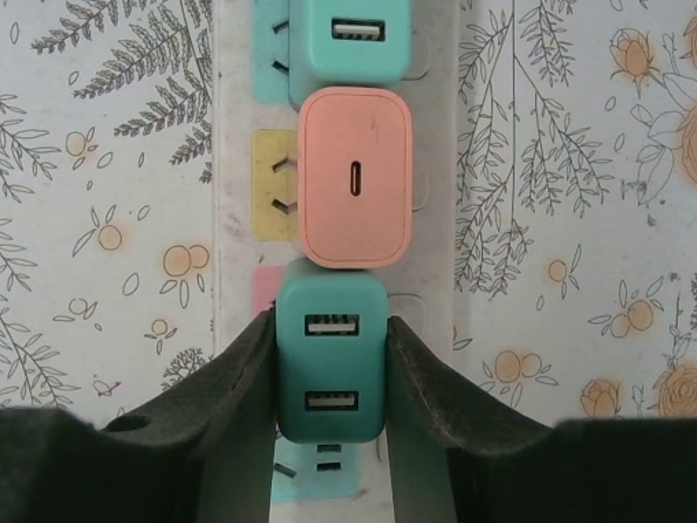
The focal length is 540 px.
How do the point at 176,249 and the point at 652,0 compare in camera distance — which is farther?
the point at 652,0

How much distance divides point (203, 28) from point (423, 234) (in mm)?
105

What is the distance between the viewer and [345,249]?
12.7cm

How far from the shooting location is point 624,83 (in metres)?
0.216

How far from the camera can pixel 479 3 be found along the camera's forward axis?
8.00 inches

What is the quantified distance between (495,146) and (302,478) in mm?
139

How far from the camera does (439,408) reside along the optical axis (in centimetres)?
8.3

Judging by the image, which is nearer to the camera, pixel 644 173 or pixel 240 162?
pixel 240 162

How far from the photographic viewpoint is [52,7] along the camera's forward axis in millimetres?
179

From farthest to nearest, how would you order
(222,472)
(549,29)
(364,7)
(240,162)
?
(549,29) > (240,162) > (364,7) > (222,472)

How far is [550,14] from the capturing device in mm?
208

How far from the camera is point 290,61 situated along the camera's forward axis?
15.2cm

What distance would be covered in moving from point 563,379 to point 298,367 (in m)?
0.140

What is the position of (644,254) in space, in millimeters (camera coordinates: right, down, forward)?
(122, -3, 223)

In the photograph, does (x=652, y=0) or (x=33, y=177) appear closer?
(x=33, y=177)

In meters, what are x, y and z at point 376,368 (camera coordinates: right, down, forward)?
(0.006, 0.025, 0.126)

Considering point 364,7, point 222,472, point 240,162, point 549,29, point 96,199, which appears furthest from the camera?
point 549,29

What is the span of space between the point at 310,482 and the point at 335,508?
0.042 ft

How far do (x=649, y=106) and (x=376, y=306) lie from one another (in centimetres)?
16.5

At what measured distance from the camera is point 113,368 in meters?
0.191

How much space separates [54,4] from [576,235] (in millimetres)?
209

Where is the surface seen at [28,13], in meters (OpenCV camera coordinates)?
(-0.108, -0.084, 0.177)

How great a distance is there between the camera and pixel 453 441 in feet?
0.212
